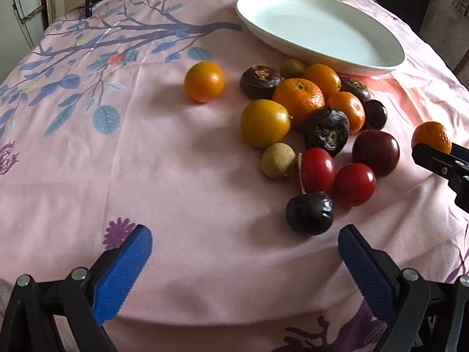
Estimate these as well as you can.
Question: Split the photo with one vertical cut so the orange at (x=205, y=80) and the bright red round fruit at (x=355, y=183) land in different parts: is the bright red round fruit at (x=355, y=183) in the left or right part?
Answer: right

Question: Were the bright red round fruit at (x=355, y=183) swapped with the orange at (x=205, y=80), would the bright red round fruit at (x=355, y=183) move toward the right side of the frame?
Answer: no

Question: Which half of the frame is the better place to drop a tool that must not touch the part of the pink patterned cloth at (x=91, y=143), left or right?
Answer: right

